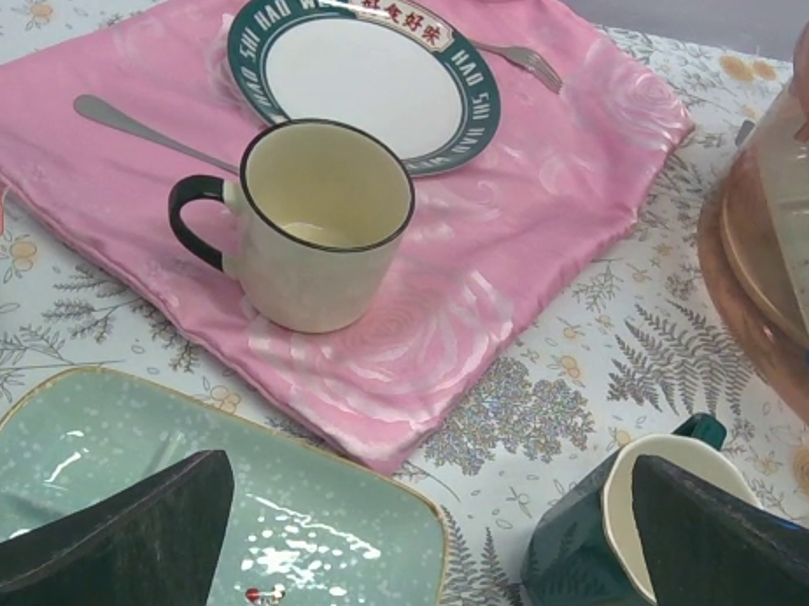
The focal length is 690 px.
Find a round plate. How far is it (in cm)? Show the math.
Pixel: (359, 76)
Edge pixels: (233, 22), (499, 119)
Apparent size = sqrt((499 - 233)^2 + (119 - 22)^2) = 283 px
Physical size: about 20.0 cm
Distance from the camera = focal length * physical size / apparent size = 690 * 20.0 / 283 = 48.8 cm
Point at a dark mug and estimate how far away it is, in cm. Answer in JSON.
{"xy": [590, 557], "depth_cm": 28.5}
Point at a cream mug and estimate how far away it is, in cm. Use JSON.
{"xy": [319, 225], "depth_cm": 42.0}
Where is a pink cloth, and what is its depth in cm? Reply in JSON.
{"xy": [520, 225], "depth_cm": 48.4}
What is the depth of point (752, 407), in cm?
48.4
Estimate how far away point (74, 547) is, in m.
0.091
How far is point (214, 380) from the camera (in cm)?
37.5
